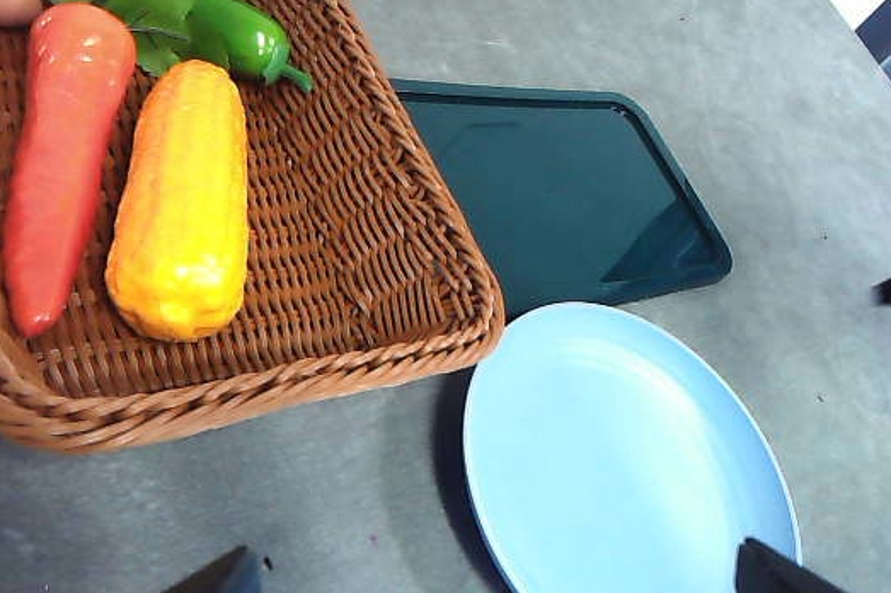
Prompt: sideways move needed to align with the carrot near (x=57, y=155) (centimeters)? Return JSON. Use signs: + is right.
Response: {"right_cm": -16.1}

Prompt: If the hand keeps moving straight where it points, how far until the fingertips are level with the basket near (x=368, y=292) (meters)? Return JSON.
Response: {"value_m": 0.241}

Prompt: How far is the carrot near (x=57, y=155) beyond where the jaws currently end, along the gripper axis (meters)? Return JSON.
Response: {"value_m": 0.186}

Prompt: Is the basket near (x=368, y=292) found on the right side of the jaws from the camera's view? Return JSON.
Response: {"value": false}

